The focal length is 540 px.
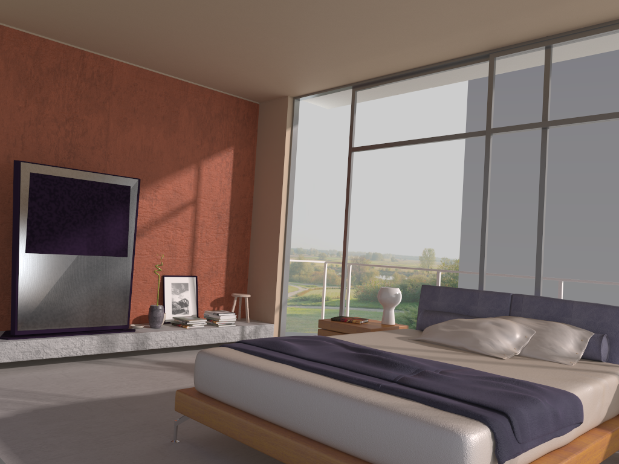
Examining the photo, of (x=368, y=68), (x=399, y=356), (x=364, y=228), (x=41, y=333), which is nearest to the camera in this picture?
(x=399, y=356)

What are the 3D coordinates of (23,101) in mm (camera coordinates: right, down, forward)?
(-2755, -1256, 5171)

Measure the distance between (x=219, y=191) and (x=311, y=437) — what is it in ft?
15.4

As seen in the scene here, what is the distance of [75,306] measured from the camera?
507 cm

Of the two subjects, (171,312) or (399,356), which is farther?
(171,312)

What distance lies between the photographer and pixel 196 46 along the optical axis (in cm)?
532

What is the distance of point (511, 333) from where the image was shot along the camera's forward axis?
12.1 ft

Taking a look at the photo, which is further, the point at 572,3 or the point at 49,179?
the point at 49,179

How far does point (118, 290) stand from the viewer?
17.7ft

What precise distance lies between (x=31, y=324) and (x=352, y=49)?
3899mm

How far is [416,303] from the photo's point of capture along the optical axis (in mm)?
24123

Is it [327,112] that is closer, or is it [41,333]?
[41,333]

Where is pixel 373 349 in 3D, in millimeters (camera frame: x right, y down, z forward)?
(411, 750, 3420)

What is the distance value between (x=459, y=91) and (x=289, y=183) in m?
20.1

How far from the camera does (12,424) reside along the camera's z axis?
335 cm

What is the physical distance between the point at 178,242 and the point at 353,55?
116 inches

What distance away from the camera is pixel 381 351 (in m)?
3.37

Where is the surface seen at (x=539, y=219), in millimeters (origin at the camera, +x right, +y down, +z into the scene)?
(1966, -111, 4583)

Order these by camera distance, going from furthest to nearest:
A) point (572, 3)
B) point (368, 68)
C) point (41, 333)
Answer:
1. point (368, 68)
2. point (41, 333)
3. point (572, 3)

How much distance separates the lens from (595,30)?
433 centimetres

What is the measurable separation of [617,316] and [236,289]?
14.8 feet

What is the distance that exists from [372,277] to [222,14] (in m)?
20.1

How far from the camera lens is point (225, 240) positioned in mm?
6856
